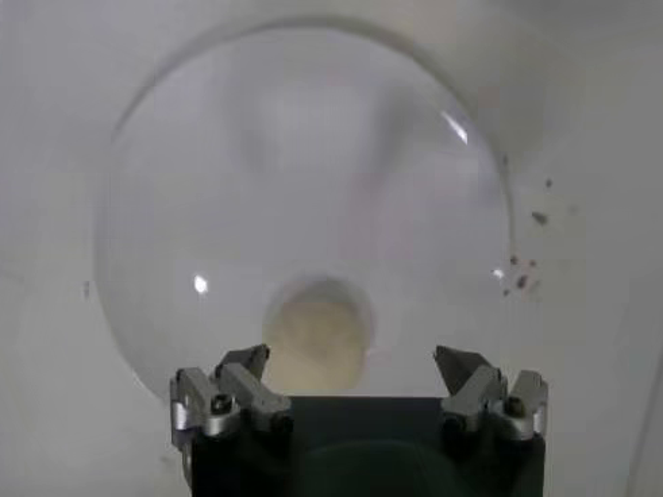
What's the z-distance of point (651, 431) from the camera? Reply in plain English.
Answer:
In camera coordinates, point (651, 431) has a depth of 397 mm.
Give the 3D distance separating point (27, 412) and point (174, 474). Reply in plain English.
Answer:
From point (27, 412) to point (174, 474) it is 123 mm.
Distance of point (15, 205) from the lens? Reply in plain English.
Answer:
From the lens, point (15, 205) is about 324 mm away.
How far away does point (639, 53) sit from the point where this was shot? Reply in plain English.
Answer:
From where the picture was taken, point (639, 53) is about 360 mm away.
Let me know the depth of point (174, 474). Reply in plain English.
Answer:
The estimated depth of point (174, 474) from the camera is 356 mm.
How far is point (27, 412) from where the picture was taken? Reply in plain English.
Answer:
Relative to the camera, point (27, 412) sits at a depth of 339 mm.
